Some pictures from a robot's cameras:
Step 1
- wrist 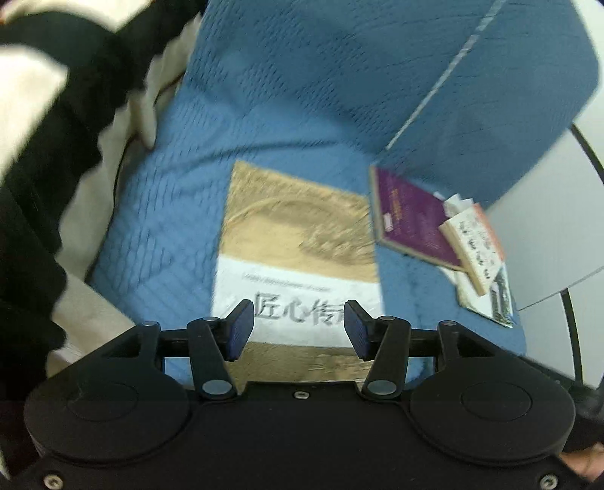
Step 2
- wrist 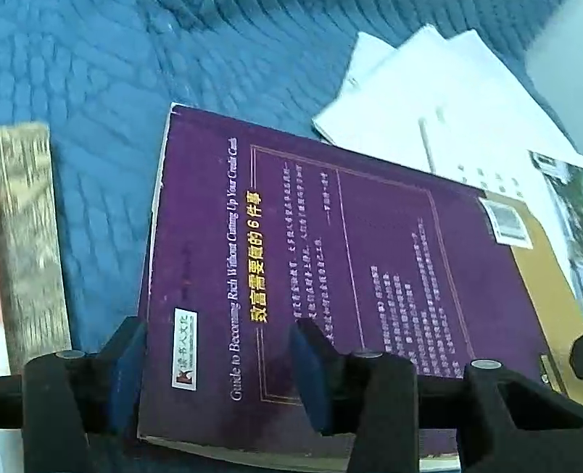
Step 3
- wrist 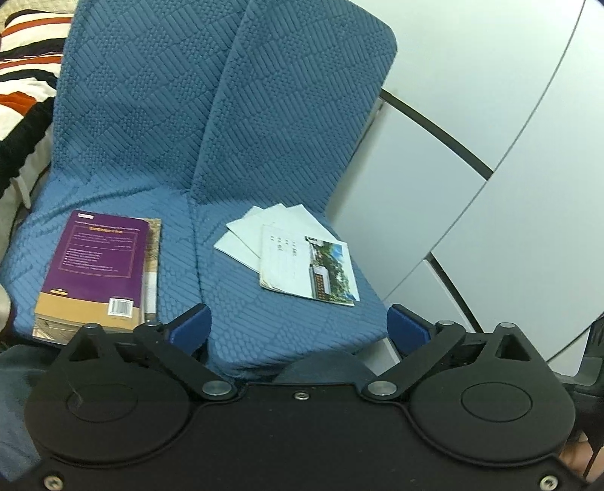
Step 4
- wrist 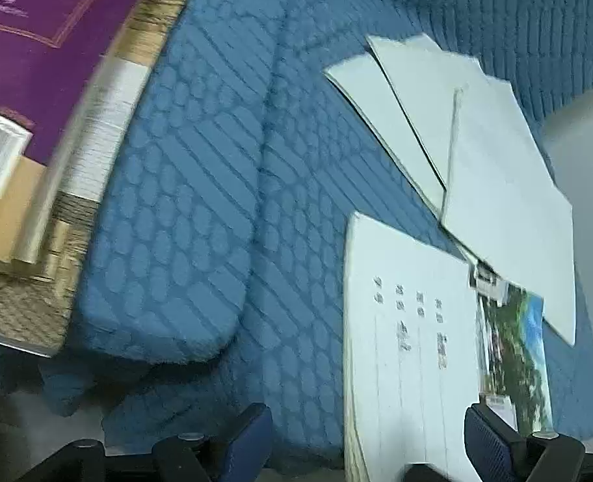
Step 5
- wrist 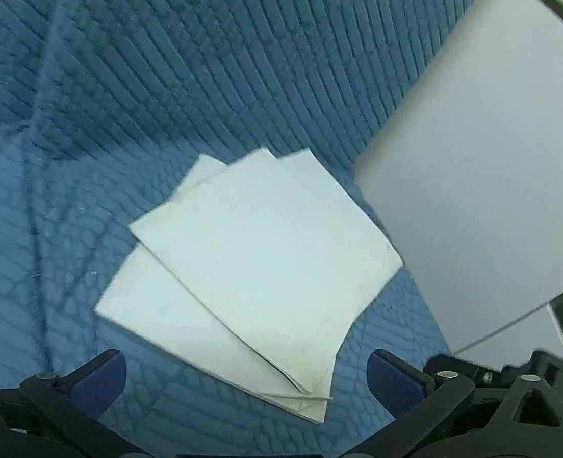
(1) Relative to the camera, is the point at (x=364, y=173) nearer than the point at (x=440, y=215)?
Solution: nope
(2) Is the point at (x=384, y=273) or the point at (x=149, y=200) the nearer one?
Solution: point at (x=149, y=200)
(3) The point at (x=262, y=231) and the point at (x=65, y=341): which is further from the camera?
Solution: point at (x=262, y=231)
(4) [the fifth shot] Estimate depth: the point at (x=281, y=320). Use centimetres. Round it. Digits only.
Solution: 27
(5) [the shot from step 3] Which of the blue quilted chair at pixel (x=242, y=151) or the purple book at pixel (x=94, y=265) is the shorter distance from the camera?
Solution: purple book
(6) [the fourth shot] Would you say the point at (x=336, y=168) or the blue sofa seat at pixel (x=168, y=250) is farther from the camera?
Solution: point at (x=336, y=168)
